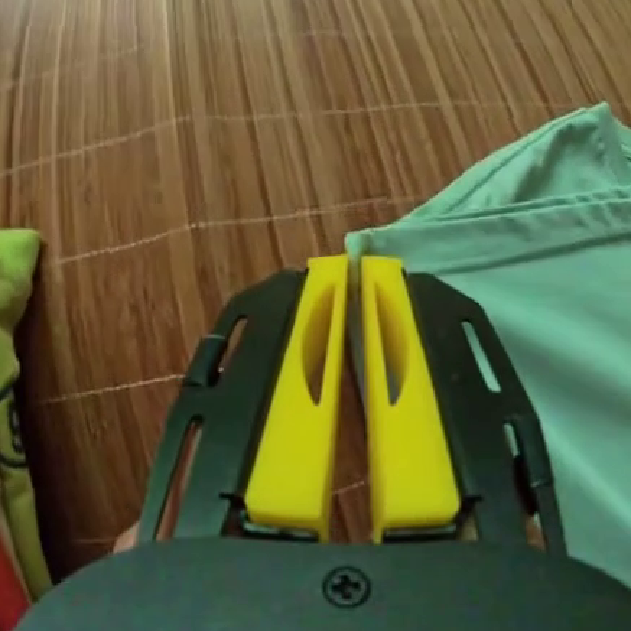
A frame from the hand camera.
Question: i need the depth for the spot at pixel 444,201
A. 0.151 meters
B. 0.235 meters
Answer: B.

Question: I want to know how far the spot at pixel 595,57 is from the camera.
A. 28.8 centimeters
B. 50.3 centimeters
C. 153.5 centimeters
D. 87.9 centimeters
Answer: A.

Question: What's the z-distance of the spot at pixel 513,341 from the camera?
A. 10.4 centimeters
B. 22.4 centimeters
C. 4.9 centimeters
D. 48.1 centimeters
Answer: B.

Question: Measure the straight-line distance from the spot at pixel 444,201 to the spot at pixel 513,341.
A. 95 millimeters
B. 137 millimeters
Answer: A.

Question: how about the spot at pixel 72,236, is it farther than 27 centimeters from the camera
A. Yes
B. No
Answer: B.

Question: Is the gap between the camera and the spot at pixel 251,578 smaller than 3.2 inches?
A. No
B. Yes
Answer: B.

